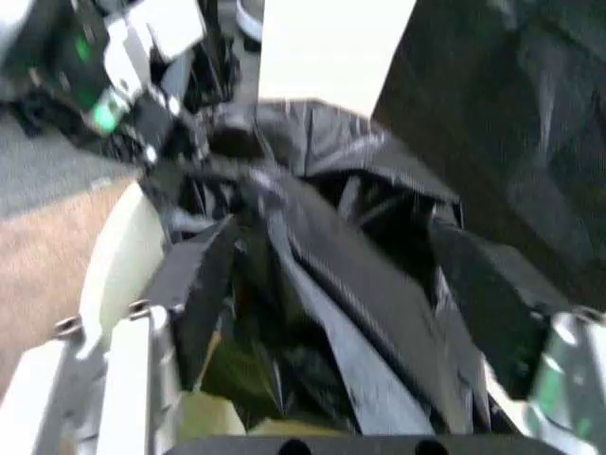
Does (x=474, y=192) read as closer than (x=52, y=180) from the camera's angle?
Yes

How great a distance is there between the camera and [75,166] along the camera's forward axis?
2.265 ft

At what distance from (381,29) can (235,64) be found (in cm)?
62.5

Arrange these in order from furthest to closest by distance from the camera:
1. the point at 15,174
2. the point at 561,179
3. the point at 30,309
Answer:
the point at 15,174 → the point at 30,309 → the point at 561,179

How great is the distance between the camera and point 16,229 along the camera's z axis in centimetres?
57.8

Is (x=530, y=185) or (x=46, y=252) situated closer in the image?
(x=530, y=185)

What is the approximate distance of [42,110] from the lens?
2.342 feet

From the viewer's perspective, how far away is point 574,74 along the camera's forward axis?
11.91 inches

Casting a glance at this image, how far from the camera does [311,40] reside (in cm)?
65.0

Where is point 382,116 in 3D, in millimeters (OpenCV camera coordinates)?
(132, -132, 487)

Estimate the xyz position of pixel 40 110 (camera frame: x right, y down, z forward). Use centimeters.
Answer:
(-60.3, -20.4, 71.4)

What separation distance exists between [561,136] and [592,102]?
0.105ft

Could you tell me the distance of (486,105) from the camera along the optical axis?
367mm

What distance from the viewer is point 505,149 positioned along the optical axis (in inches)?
14.36

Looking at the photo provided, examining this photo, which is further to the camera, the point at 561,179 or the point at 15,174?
the point at 15,174

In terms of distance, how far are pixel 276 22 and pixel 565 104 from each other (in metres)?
0.588

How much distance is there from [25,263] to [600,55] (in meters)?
0.836

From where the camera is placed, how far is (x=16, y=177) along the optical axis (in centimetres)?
63.9

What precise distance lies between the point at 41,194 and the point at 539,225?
34.01 inches

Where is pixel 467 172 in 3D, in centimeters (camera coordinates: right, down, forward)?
(22.5, -5.5, 40.6)

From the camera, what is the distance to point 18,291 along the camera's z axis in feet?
1.701

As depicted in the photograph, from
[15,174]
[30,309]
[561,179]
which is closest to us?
[561,179]

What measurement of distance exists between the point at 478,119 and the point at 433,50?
89 mm
